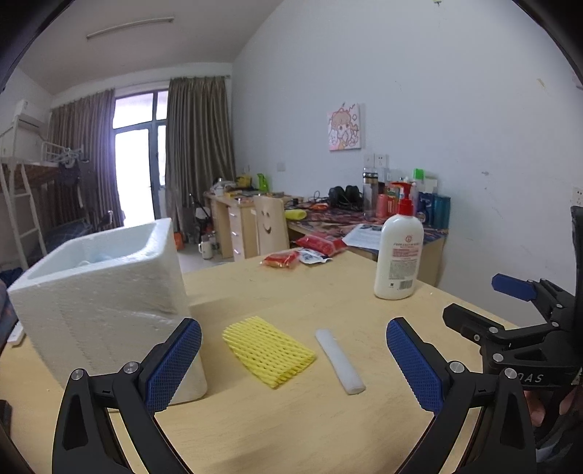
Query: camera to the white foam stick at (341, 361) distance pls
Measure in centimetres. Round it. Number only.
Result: 23
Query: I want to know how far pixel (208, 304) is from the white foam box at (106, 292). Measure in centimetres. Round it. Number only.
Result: 25
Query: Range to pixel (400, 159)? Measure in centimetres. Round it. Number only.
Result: 100
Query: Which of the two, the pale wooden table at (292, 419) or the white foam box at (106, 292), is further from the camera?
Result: pale wooden table
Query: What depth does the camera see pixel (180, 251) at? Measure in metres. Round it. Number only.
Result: 2.84
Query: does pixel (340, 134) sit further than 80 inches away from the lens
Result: Nope
